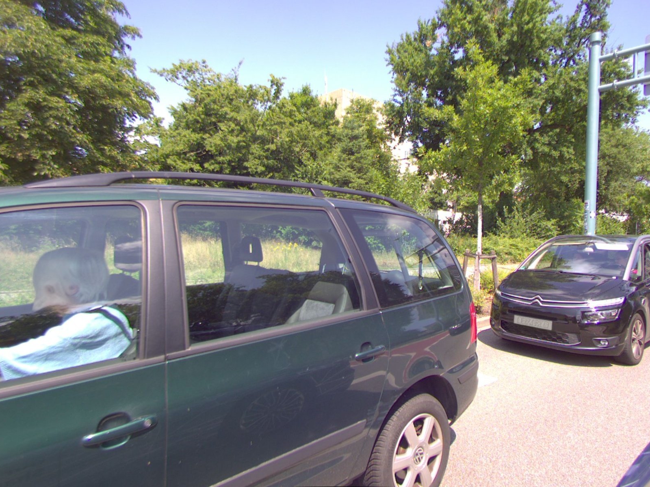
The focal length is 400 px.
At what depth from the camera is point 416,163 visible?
353 inches

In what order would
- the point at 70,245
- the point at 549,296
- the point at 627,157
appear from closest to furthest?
the point at 70,245 → the point at 549,296 → the point at 627,157

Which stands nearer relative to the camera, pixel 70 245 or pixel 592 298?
pixel 70 245

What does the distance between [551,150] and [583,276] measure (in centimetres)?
2057

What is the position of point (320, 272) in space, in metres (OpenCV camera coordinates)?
(-0.03, 0.24, 3.49)

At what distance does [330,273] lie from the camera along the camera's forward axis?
3.73 m

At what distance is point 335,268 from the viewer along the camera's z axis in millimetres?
3717

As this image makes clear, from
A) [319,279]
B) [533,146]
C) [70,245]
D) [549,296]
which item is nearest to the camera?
[70,245]

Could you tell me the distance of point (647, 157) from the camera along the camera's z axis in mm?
35249

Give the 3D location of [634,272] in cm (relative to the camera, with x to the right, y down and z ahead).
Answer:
(478, 43, 602)

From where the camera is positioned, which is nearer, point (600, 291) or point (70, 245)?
point (70, 245)

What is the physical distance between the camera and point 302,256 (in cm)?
223

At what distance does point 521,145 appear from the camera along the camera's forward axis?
23176 millimetres

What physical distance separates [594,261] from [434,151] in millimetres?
3653

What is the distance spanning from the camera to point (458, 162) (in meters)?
8.55

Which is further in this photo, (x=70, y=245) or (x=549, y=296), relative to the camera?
(x=549, y=296)

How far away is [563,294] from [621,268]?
216 cm

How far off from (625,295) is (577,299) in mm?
539

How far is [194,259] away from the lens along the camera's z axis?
1.70 metres

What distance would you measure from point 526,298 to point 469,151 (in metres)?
4.21

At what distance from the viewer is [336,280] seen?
3.76 meters

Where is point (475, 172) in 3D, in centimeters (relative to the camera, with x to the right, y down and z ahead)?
(332, -151, 876)

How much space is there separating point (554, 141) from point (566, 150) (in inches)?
38.2
